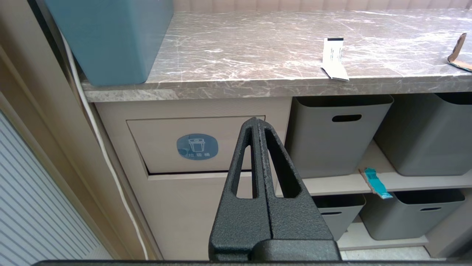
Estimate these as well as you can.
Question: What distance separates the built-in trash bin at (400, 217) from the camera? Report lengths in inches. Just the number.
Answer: 35.9

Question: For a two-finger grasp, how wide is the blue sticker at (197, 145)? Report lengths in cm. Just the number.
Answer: 10.1

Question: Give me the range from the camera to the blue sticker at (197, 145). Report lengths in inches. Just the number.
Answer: 23.5

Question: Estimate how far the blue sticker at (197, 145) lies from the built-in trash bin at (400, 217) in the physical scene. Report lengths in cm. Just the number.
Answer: 84.0

